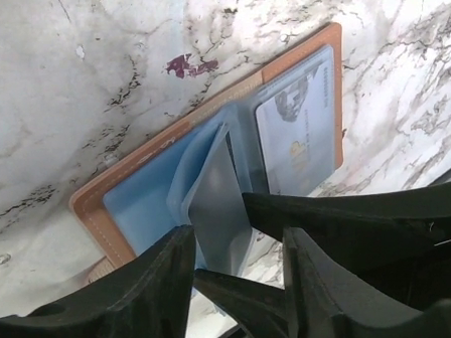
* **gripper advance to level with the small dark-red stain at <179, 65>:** 5.5 cm
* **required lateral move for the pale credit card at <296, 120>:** right
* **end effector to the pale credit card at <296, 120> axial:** 8.7 cm
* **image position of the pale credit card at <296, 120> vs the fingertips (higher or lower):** higher
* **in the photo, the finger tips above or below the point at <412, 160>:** below
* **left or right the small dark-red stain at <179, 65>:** left
